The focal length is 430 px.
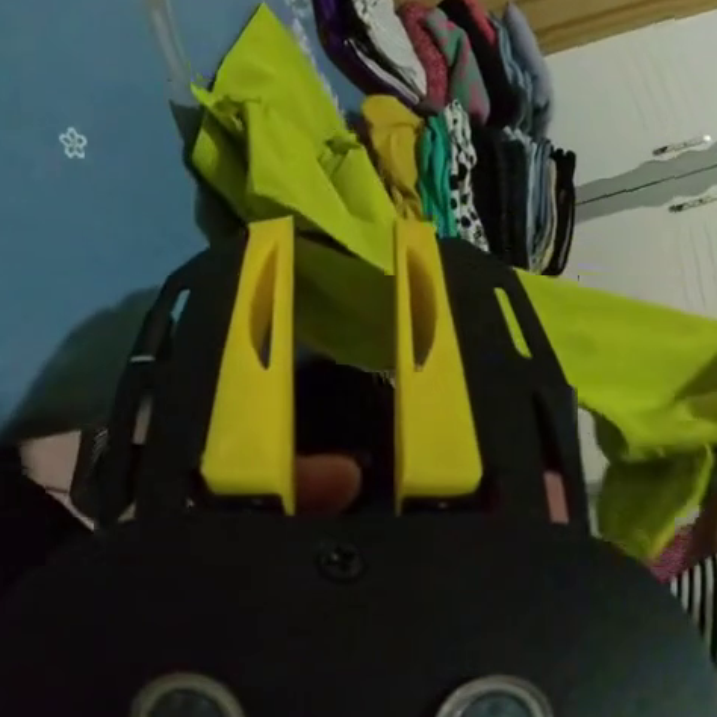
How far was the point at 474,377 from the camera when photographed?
0.083 metres

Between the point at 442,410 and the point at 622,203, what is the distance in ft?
6.819

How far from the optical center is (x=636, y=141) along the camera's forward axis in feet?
5.095

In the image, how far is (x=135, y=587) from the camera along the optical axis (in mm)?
51

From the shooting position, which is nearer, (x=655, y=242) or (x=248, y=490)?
(x=248, y=490)

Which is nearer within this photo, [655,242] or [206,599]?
[206,599]

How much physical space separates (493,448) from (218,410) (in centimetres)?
4.9

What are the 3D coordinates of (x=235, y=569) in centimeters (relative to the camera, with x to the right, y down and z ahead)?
(-1.6, 2.9, 5.4)

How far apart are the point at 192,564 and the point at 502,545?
0.138ft

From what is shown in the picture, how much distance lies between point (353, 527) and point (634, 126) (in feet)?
7.306

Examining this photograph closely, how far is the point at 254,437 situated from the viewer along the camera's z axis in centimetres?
7.3

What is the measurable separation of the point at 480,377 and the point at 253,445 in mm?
44

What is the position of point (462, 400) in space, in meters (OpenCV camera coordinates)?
(0.019, 0.008, 0.079)

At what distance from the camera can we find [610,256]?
171.7 centimetres

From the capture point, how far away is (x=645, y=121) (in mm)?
1512

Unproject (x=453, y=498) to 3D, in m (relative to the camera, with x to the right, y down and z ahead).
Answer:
(0.016, 0.024, 0.071)

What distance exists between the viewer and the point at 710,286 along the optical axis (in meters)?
1.557

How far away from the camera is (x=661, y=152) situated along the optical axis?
4.972 feet

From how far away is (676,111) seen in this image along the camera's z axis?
56.40 inches

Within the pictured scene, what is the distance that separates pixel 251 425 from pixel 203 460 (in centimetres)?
1.0

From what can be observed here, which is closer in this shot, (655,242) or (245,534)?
(245,534)
